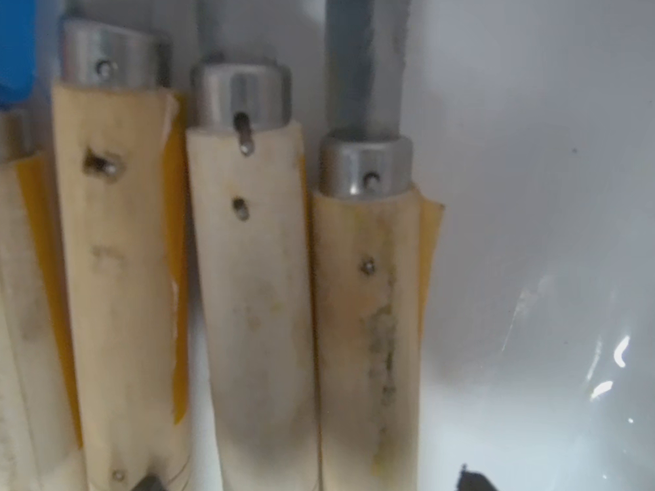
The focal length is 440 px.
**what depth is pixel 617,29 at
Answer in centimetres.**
8.9 centimetres

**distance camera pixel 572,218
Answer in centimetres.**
10.2 centimetres

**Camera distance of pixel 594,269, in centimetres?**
10.8 centimetres

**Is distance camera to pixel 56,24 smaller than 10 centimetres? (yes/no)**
yes

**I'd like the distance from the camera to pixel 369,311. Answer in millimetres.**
84 millimetres

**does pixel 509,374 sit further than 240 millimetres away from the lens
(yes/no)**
no

